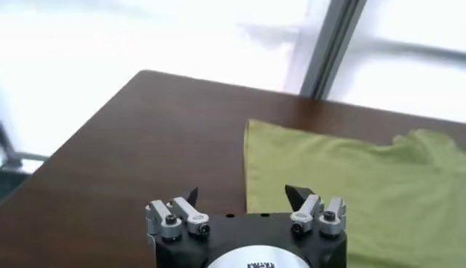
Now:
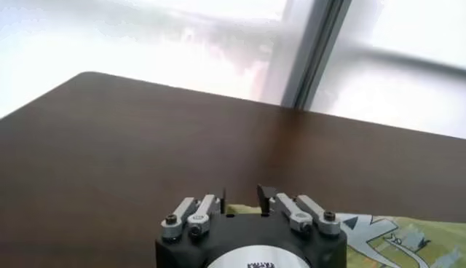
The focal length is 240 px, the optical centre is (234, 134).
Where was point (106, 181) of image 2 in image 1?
[129, 183]
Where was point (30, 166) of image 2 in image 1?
[70, 168]
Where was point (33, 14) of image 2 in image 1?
[60, 26]
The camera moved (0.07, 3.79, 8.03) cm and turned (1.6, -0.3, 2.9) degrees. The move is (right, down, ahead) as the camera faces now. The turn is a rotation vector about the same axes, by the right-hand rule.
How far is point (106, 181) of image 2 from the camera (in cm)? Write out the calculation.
Match in image 1: (129, 183)
Lens distortion: small
Corrected for the turn = (129, 183) rotated by (-1.6, 0.3, -2.9) degrees = (133, 195)
Shift in x = 133 - 106 = 27 px
Pixels from centre = 133 - 234 = -101 px
Depth = (focal length * move right - pixels from centre * move ahead) / shift = (240 * 0.07 - (-101) * 8.03) / 27 = (16.8 - (-811.03)) / 27 = 827.83 / 27 = 30.7 cm
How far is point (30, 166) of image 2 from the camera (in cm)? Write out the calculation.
Match in image 1: (70, 168)
Lens distortion: small
Corrected for the turn = (70, 168) rotated by (-1.6, 0.3, -2.9) degrees = (73, 183)
Shift in x = 73 - 30 = 43 px
Pixels from centre = 73 - 234 = -161 px
Depth = (focal length * move right - pixels from centre * move ahead) / shift = (240 * 0.07 - (-161) * 8.03) / 43 = (16.8 - (-1292.83)) / 43 = 1309.63 / 43 = 30.5 cm
